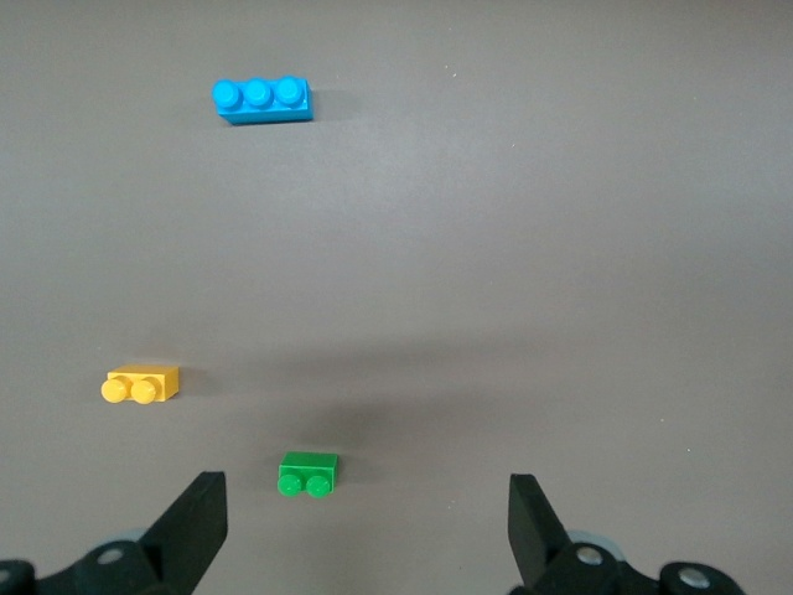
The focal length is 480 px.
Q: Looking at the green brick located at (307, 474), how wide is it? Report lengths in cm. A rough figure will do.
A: 6 centimetres
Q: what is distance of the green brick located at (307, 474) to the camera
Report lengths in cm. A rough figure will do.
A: 54 centimetres
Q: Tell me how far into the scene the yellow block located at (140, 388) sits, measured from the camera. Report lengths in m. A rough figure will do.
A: 0.51 metres
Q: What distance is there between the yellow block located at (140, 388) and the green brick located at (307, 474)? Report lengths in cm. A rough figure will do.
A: 20 centimetres
